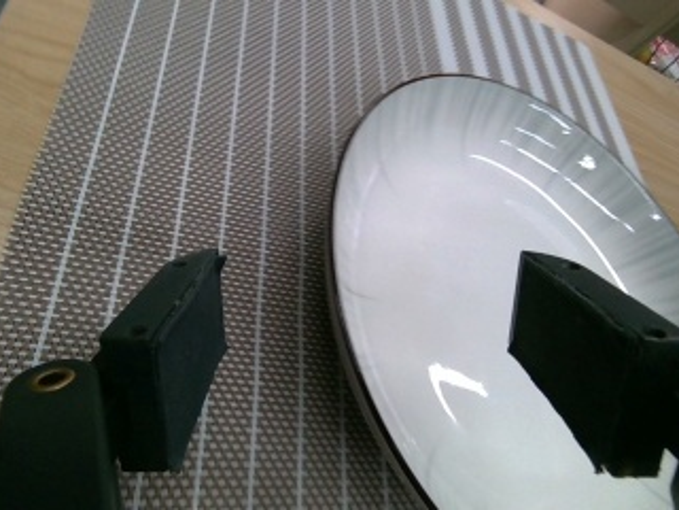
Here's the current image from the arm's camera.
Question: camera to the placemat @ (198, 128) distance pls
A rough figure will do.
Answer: 15cm

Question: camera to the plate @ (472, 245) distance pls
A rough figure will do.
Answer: 18cm

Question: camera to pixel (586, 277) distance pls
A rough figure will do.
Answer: 8cm

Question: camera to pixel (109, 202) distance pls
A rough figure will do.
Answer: 12cm

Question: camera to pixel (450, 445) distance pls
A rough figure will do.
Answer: 13cm

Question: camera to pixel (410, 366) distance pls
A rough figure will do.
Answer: 14cm

